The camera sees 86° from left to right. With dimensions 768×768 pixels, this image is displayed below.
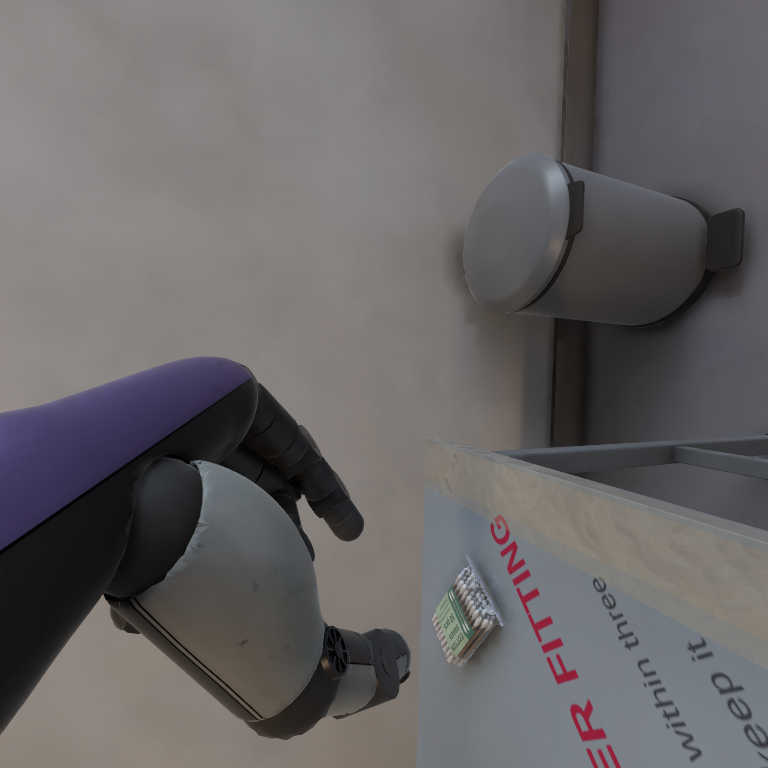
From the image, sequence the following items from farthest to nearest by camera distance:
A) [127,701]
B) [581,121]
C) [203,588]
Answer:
[581,121]
[127,701]
[203,588]

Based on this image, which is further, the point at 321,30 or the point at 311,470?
the point at 321,30

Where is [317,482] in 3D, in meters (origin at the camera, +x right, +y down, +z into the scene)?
(-0.045, 0.067, 0.277)

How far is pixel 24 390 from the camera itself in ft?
1.82

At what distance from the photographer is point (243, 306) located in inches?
26.14

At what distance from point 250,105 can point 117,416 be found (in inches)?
28.59

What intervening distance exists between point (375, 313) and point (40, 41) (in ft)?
1.95

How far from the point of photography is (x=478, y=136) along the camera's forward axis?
83.3 centimetres

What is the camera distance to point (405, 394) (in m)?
0.79

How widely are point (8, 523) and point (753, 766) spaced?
277 mm

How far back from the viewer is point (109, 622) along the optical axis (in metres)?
0.60

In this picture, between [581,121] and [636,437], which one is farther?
[581,121]

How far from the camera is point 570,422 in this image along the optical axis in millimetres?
942

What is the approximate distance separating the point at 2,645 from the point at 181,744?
82.2cm

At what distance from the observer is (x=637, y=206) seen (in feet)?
2.07

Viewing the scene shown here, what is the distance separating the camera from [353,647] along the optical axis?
17.2 cm

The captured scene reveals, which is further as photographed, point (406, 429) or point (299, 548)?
point (406, 429)

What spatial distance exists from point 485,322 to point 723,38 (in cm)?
62.1

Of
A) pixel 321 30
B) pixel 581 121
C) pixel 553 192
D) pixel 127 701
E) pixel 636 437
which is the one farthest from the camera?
pixel 581 121

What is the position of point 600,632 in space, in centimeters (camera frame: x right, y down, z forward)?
(12.5, 14.4, 23.6)

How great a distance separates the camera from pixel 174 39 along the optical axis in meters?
0.61

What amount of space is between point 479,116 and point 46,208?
775 millimetres

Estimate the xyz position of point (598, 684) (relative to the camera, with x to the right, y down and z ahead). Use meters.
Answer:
(0.125, 0.175, 0.237)
